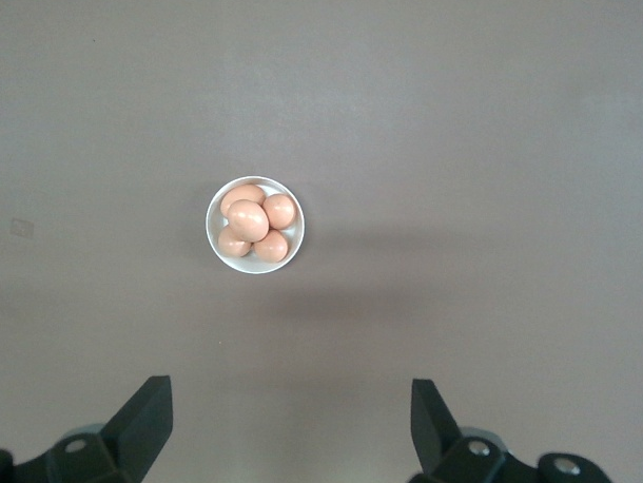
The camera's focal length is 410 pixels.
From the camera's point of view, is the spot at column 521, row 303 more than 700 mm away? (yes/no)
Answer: no
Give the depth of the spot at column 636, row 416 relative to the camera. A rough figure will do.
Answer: 581 mm
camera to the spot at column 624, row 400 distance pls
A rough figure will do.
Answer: 578 mm
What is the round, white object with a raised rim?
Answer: A bowl
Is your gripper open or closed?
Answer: My gripper is open.
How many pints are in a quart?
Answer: Two pints
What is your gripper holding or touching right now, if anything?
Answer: My gripper isn't holding or touching anything.
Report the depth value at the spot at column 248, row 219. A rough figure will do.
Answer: 470 mm
